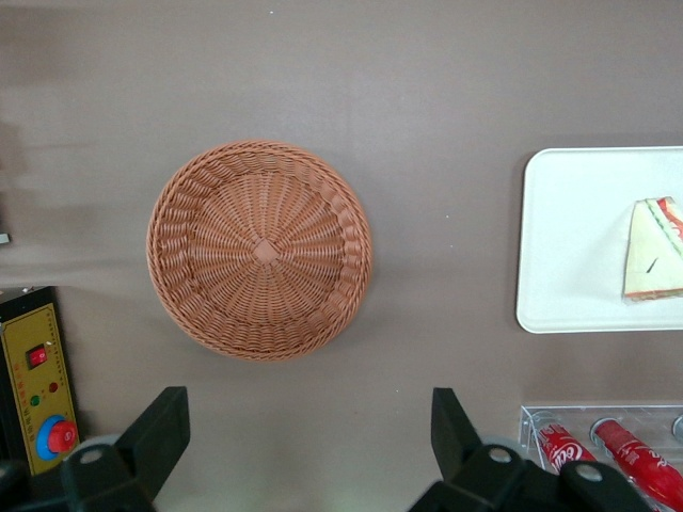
- From fingertips to the basket @ (x=260, y=251), what's the distance?
- approx 0.435 metres
